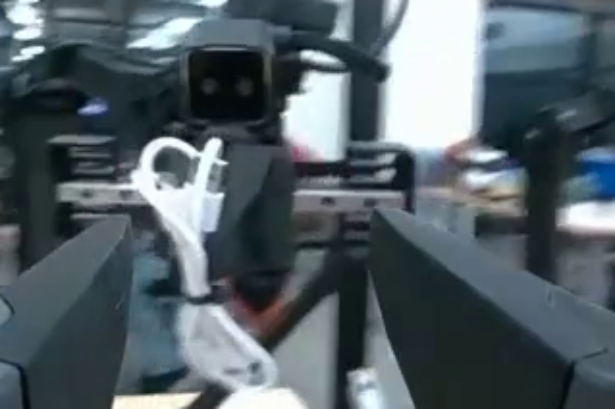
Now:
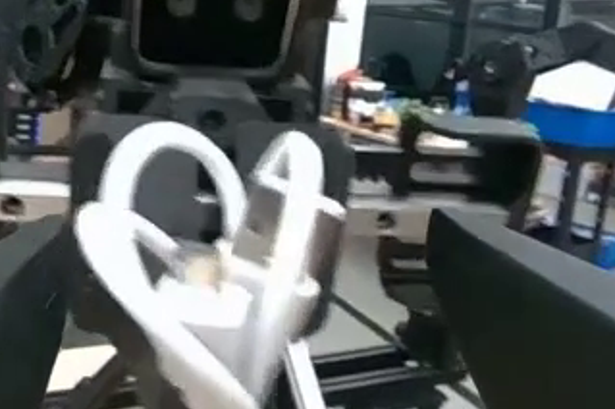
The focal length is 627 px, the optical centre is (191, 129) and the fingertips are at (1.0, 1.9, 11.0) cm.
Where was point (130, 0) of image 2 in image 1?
[184, 86]
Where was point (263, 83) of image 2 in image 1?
[254, 128]
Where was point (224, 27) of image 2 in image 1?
[232, 99]
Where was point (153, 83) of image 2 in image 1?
[198, 130]
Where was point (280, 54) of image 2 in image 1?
[265, 113]
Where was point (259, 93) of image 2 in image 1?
[250, 133]
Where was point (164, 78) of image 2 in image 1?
[202, 127]
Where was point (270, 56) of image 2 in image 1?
[260, 114]
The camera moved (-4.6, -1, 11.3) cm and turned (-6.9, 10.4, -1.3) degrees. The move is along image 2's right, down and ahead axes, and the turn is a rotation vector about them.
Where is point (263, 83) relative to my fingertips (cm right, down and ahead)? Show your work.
Match in image 1: (254, 128)
Lens distortion: small
With the camera's turn undone = (254, 128) rotated by (6.9, -10.4, 1.3) degrees = (141, 52)
Shift in x = 141 - 263 = -122 px
Pixels from centre = 141 - 191 = -50 px
Depth = (focal length * move right - pixels from centre * move ahead) / shift = (627 * (-4.6) - (-50) * 11.3) / (-122) = (-2884.2 - (-565)) / (-122) = -2319.2 / (-122) = 19.0 cm
Right of the camera = (x - centre x) * depth / focal length = (263 - 191) * 19.0 / 627 = 2.2 cm
Down from the camera = (y - centre y) * depth / focal length = (83 - 129) * 19.0 / 627 = -1.4 cm
Offset = (right, down, depth) - fingertips = (2.2, -1.4, 19.0) - (1.0, 1.9, 11.0) = (1.2, -3.3, 8.0) cm
Between the fingers? no
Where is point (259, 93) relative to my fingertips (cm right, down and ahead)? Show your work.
Match in image 1: (250, 133)
Lens distortion: small
With the camera's turn undone = (250, 133) rotated by (6.9, -10.4, 1.3) degrees = (137, 57)
Shift in x = 137 - 259 = -122 px
Pixels from centre = 137 - 191 = -54 px
Depth = (focal length * move right - pixels from centre * move ahead) / shift = (627 * (-4.6) - (-54) * 11.3) / (-122) = (-2884.2 - (-610.2)) / (-122) = -2274 / (-122) = 18.6 cm
Right of the camera = (x - centre x) * depth / focal length = (259 - 191) * 18.6 / 627 = 2.0 cm
Down from the camera = (y - centre y) * depth / focal length = (93 - 129) * 18.6 / 627 = -1.1 cm
Offset = (right, down, depth) - fingertips = (2.0, -1.1, 18.6) - (1.0, 1.9, 11.0) = (1.0, -3.0, 7.6) cm
Between the fingers? no
